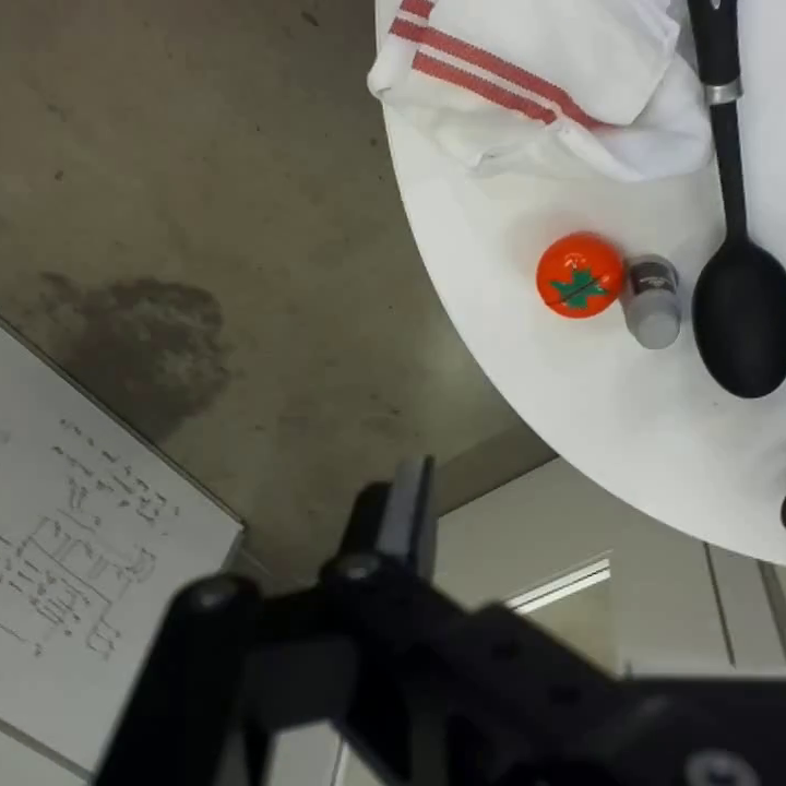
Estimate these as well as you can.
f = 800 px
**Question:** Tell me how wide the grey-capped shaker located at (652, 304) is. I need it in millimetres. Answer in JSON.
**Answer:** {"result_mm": 38}

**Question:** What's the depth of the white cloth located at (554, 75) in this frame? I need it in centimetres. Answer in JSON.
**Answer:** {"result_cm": 47.9}

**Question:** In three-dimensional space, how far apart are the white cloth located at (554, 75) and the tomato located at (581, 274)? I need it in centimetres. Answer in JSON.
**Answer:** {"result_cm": 12.6}

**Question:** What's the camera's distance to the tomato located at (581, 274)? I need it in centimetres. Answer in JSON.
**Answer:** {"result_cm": 53.7}

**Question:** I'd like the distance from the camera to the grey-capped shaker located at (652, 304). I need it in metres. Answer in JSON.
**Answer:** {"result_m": 0.522}

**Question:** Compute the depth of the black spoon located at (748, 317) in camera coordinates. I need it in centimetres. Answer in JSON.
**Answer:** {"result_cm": 54.4}

